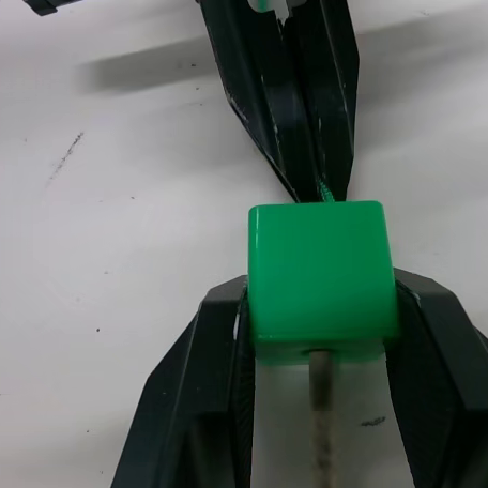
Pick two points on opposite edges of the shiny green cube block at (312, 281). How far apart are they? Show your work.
Actual size ≈ 2.7 cm
Opposite edges: (248, 284), (393, 279)
Size in pixels = √((393 - 248)² + (284 - 279)²) = 145 px
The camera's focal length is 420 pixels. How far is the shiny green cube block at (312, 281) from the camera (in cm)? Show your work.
Distance from the camera = focal length · actual size / size in pixels = 420 · 2.7 / 145 = 7.8 cm
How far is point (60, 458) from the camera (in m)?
0.093
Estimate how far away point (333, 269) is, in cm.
8.0
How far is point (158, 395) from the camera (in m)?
0.063
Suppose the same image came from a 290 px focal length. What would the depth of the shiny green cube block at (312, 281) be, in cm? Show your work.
Distance from the camera = focal length · actual size / size in pixels = 290 · 2.7 / 145 = 5.4 cm
